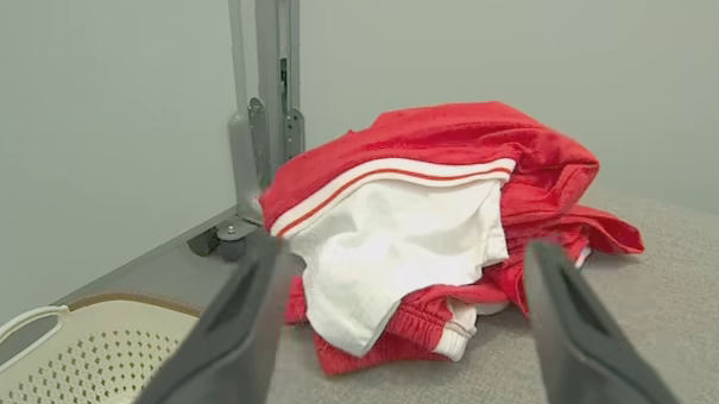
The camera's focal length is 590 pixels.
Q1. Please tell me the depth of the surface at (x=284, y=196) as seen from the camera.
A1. 36.2 cm from the camera.

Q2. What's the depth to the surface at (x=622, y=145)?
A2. The depth is 77.3 cm.

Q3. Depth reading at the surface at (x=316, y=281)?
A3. About 30.5 cm from the camera.

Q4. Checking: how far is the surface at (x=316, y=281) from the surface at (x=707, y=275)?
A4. About 26.3 cm apart.

